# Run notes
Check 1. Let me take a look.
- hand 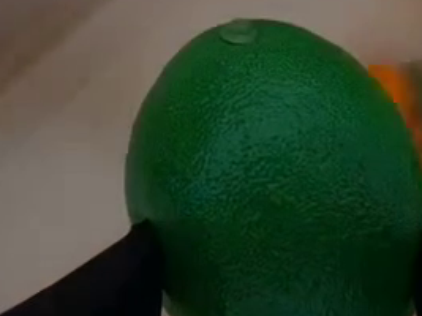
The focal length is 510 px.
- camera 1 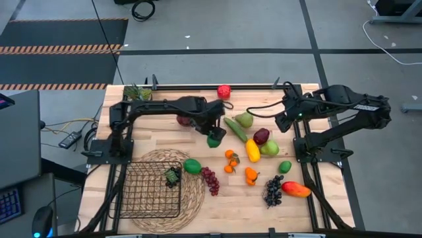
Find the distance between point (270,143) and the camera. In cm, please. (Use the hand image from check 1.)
That's 8.9 centimetres.
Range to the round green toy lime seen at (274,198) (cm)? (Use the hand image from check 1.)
8.9 centimetres from the camera.
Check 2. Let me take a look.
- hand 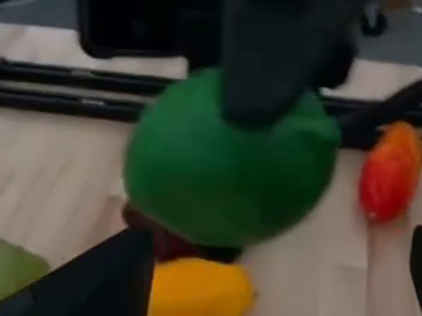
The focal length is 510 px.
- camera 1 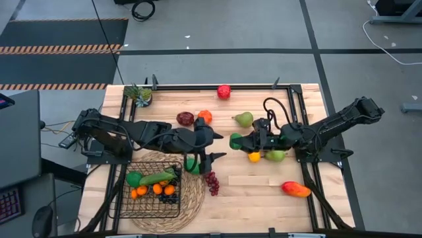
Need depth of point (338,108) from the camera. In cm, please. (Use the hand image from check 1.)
It's about 9.2 centimetres away.
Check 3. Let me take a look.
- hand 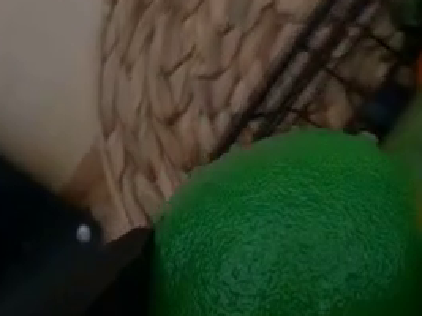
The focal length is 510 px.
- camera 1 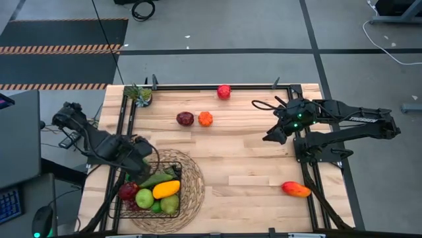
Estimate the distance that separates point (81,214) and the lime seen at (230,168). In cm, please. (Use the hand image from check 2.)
Around 44.6 centimetres, point to point.
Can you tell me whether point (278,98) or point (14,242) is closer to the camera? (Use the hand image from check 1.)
Point (278,98) sits closer.
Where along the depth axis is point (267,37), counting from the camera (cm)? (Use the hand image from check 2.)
Estimated at 13.2 centimetres.
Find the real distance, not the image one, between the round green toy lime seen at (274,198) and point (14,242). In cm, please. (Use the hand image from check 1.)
They're about 15.3 centimetres apart.
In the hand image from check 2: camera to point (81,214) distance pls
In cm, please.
The depth is 54.8 centimetres.
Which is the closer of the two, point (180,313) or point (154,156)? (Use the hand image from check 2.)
Point (154,156), by the look of it.
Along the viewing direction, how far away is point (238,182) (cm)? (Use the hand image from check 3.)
I'd estimate 9.6 centimetres.
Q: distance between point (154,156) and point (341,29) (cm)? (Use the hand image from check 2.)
Looks like 6.2 centimetres.
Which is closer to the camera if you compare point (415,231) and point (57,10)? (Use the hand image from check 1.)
Point (415,231) is nearer.
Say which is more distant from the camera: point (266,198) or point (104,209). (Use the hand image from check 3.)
I'd go with point (104,209).
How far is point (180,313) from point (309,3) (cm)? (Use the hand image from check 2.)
Somewhere around 34.1 centimetres.
